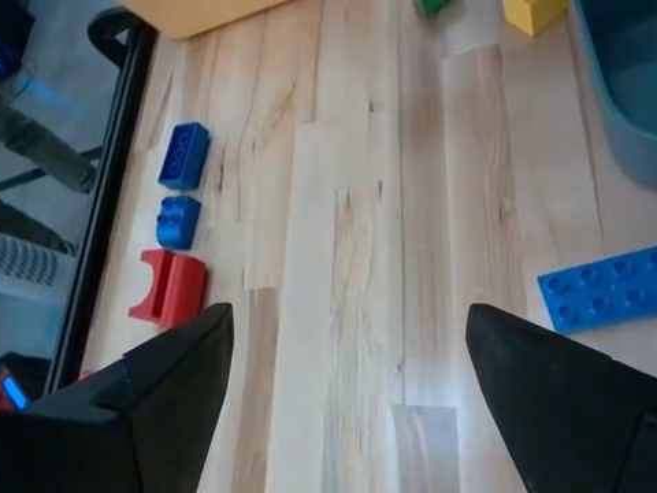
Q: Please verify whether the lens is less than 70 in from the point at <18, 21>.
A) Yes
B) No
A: B)
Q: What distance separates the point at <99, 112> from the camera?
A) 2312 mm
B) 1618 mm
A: A)
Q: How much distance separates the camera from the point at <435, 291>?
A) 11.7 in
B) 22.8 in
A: A)
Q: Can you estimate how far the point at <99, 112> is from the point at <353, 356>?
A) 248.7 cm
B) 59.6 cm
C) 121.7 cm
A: A)
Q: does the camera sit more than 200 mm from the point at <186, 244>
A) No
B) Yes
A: B)
